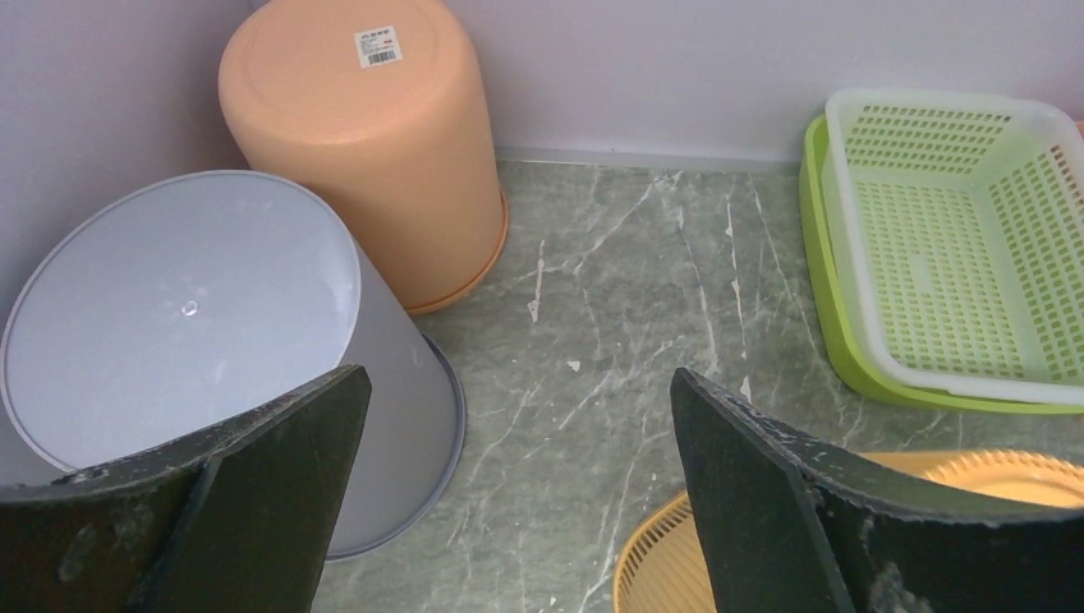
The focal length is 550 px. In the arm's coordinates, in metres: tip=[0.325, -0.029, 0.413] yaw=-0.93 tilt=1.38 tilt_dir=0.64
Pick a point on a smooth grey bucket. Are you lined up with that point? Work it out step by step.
Smooth grey bucket: pixel (180, 319)
Spot straight below the gripper: (532, 535)
Offset right in the picture ≈ -0.197 m
Offset up in the picture ≈ 0.083 m
Picture right, in the arm's axes = (cos(yaw), sin(yaw)) = (cos(-0.93), sin(-0.93)) = (0.598, -0.802)
Picture up, in the arm's axes = (-sin(yaw), cos(yaw)) = (0.802, 0.598)
Move = offset right · picture right + offset up · picture up = -0.197 · (0.598, -0.802) + 0.083 · (0.802, 0.598) = (-0.051, 0.208) m
New position = tip + move = (0.325, -0.029) + (-0.051, 0.208) = (0.274, 0.179) m
Distance to move = √((-0.051)² + 0.208²) = 0.214 m
Lined up (within 0.02 m)? 0.214 ≥ 0.02, so no
